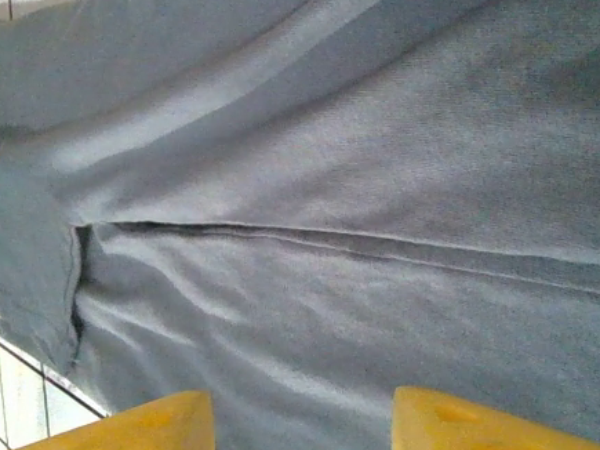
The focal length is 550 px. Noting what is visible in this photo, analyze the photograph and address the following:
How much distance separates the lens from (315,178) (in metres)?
0.189

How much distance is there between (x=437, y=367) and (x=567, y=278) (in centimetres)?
4.9

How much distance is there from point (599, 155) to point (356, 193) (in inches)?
2.88

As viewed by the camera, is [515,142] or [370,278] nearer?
[515,142]

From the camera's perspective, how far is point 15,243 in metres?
0.355

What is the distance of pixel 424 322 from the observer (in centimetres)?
17.2

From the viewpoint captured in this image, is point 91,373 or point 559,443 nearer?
point 559,443

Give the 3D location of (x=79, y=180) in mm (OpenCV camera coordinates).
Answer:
(-117, -24, 285)

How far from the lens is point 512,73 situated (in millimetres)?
139

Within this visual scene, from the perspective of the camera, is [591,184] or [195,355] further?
[195,355]

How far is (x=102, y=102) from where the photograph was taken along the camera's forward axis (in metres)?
0.265

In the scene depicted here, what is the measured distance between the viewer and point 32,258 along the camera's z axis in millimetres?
346

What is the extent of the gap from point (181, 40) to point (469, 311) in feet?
0.494

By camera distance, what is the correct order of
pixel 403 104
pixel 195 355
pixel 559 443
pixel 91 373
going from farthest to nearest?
pixel 91 373 → pixel 195 355 → pixel 403 104 → pixel 559 443

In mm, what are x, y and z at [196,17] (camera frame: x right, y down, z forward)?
(-40, -81, 210)

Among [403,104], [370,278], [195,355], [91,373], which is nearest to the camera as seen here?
[403,104]

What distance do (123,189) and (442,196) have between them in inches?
6.23

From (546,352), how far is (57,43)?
281 millimetres

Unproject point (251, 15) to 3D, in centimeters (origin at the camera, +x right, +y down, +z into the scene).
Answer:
(-1.7, -7.3, 18.9)

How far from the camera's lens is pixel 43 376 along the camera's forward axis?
0.405 metres

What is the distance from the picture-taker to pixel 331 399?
7.85 inches

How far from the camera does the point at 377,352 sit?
0.185 metres

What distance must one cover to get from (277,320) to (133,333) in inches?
4.60
